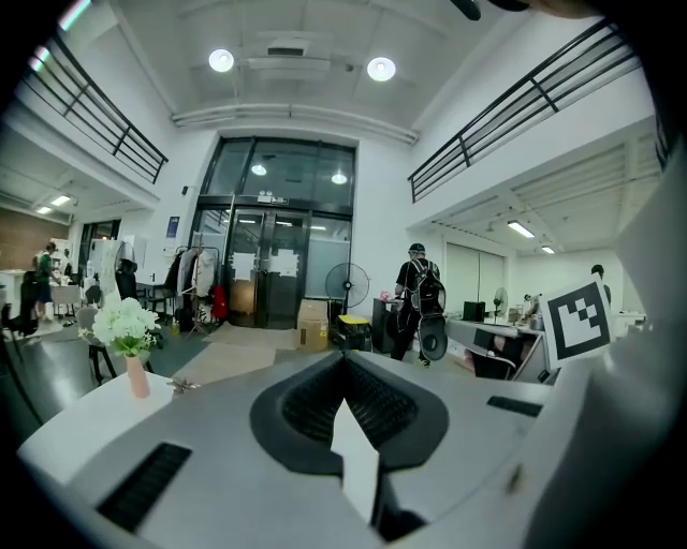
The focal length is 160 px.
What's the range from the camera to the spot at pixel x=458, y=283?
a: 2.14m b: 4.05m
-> b
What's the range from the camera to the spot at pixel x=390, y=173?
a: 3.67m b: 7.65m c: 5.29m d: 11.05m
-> a
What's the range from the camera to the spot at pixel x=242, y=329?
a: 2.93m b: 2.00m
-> a
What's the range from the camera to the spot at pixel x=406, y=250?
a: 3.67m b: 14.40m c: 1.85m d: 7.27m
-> a
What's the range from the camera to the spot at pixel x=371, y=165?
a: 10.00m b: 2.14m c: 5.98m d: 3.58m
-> d
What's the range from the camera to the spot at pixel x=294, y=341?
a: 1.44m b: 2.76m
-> b
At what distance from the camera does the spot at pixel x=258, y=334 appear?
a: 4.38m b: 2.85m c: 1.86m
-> b
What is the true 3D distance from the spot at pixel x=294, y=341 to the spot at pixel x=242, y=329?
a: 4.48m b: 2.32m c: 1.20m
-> c
